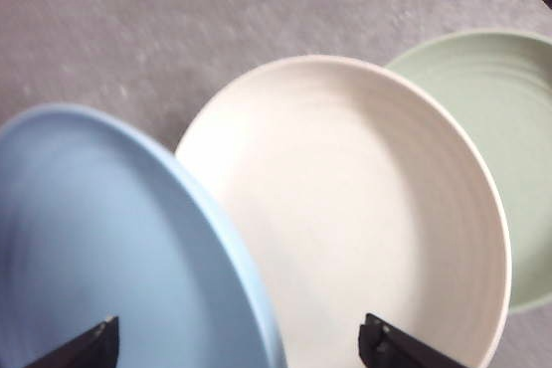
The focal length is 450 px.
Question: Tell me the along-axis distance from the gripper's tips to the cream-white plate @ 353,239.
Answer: 4.3 in.

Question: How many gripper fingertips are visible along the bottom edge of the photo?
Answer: Two fingertips

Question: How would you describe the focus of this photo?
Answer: The photo is somewhat blurry, with soft edges throughout.

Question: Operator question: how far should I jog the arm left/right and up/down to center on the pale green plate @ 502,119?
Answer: Right: 7.4 in, up: 1.5 in.

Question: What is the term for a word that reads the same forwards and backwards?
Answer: A palindrome

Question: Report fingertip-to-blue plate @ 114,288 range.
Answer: 3.3 in.

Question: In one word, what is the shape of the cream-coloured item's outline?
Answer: Round

